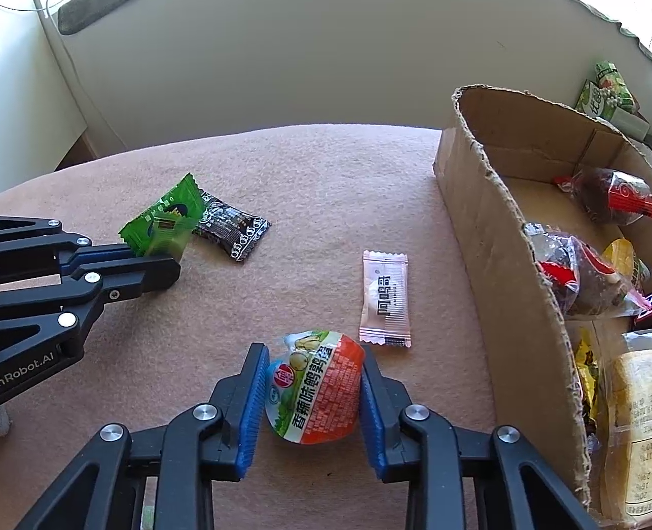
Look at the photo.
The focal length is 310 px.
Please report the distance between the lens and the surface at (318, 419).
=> 9.1 centimetres
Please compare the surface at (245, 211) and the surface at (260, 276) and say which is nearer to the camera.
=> The surface at (260, 276)
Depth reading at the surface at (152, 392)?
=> 11.8 centimetres
